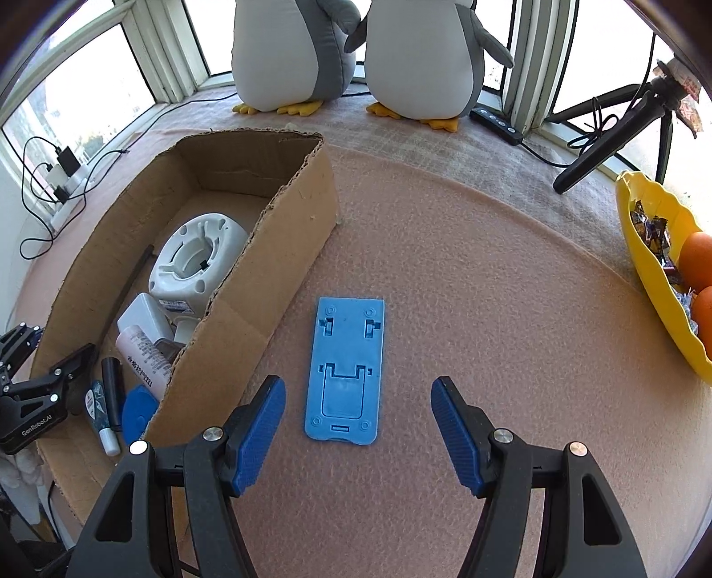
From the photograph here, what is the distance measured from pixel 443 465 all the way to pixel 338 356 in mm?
80

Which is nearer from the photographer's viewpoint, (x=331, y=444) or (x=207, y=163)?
(x=331, y=444)

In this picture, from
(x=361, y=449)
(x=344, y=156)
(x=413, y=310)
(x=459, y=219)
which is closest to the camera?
(x=361, y=449)

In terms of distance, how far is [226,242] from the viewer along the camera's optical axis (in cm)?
11.4

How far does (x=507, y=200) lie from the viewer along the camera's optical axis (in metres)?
0.189

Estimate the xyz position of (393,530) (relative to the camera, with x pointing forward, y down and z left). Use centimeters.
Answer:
(10.6, 11.3, -1.8)

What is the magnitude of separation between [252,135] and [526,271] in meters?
0.204

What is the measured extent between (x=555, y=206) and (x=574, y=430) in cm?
18.4

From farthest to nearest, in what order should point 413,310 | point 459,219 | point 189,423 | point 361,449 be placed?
1. point 459,219
2. point 413,310
3. point 361,449
4. point 189,423

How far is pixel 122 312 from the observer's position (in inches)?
6.68

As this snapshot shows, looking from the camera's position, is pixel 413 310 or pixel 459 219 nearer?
pixel 413 310

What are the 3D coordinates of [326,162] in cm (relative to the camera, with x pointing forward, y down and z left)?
(13.4, -8.0, 1.7)

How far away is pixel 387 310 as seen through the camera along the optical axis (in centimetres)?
15.6

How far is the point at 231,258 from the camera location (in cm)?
11.4

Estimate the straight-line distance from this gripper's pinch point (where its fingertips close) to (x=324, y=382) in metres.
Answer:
0.020

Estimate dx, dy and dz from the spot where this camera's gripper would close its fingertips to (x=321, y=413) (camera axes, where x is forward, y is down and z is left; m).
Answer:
(0.002, 0.016, 0.019)

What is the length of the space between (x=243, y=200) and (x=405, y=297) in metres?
0.152

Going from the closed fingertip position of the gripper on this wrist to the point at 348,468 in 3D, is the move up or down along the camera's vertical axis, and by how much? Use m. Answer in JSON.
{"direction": "down", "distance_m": 0.044}

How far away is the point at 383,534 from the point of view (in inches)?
4.15

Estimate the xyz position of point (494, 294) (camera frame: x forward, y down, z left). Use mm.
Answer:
(154, -9, -84)

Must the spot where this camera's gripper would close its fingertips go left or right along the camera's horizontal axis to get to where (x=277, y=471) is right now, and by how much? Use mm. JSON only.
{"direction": "left", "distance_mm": 43}

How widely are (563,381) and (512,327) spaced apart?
4.9 centimetres

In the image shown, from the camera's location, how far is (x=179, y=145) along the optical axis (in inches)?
6.67

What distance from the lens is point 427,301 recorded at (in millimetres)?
156

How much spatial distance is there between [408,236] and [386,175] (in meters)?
0.066

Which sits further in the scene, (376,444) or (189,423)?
(376,444)

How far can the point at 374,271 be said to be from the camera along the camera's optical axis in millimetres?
167
